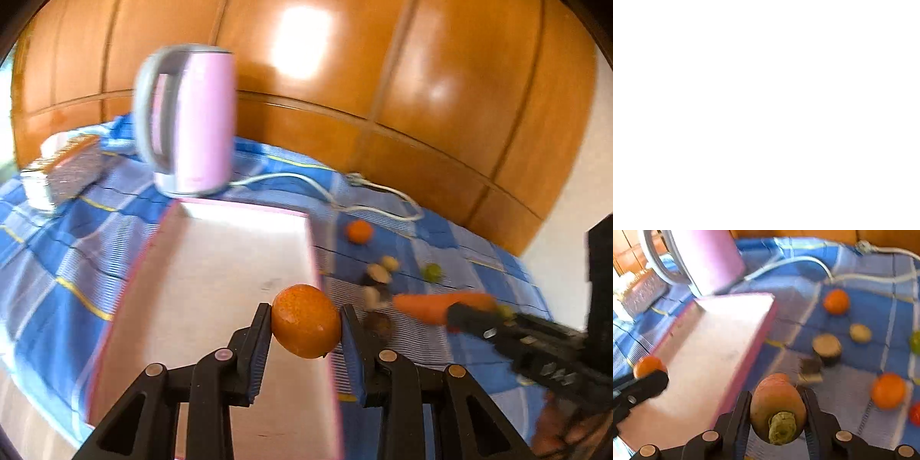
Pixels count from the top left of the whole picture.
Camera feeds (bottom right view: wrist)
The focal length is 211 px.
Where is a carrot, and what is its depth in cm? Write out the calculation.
Location: (779, 409)
Endpoints: (751, 421), (802, 399)
Size in pixels = sqrt((802 - 751)**2 + (421 - 399)**2) = 56 px
True size ~ 2.8 cm
Depth = focal length * true size / size in pixels = 211 * 2.8 / 56 = 10.5 cm
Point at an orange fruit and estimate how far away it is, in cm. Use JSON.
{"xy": [887, 391], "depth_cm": 18.5}
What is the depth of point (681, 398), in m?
0.269
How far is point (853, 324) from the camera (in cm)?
29.9
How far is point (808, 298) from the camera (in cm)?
35.8
